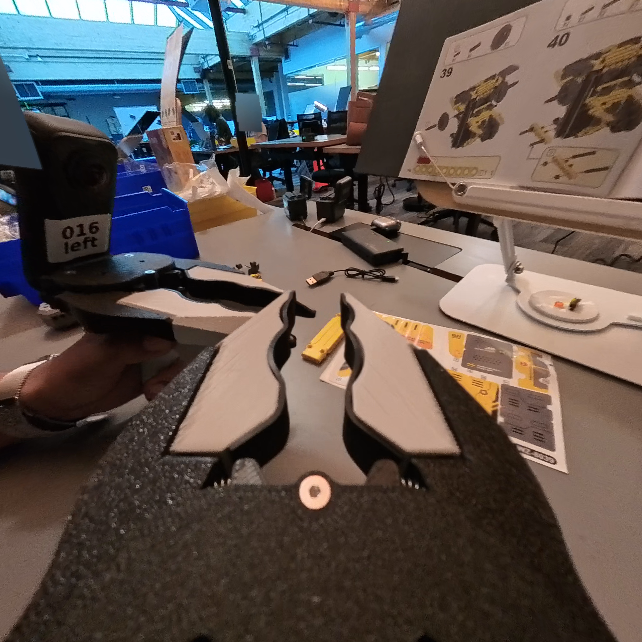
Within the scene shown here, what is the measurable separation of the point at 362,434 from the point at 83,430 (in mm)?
288

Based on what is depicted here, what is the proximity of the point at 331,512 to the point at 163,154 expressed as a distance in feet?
3.731

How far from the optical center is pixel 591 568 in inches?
5.67

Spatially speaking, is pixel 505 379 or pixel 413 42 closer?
pixel 505 379

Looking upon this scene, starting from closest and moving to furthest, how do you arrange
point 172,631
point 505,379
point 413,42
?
1. point 172,631
2. point 505,379
3. point 413,42

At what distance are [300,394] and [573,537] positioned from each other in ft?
0.650

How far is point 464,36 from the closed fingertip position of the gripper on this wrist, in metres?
0.302

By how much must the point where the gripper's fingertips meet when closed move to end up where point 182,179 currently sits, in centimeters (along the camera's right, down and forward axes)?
(-39.5, -38.8, 61.4)

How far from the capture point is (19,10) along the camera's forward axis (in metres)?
4.285

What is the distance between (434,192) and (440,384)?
0.275 m

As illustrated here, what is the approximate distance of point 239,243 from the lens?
58.7 centimetres

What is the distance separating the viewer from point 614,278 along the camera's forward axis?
36.1 cm

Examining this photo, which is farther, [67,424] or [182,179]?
[182,179]

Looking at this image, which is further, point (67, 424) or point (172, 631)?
point (67, 424)

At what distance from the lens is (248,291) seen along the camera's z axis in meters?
0.191

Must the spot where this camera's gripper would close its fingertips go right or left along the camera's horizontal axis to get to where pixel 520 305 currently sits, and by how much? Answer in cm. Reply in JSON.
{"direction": "right", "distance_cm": 23.6}

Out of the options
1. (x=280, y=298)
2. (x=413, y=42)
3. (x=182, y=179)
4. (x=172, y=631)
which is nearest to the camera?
(x=172, y=631)

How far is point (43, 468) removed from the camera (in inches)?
8.37

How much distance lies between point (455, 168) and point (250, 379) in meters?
0.290

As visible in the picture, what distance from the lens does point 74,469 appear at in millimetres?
211

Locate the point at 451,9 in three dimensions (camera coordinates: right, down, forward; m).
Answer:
(0.127, -0.302, 0.261)

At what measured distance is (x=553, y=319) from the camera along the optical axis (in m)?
0.293

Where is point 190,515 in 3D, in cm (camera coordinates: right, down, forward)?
(-2.4, 3.5, 4.9)

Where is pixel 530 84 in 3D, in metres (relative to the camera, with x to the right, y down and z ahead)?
(0.165, -0.186, 0.212)

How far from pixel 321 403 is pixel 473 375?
0.145 m

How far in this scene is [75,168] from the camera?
0.494 feet

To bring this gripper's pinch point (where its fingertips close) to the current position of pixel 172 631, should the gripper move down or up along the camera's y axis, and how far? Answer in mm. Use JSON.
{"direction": "down", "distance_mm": 57}
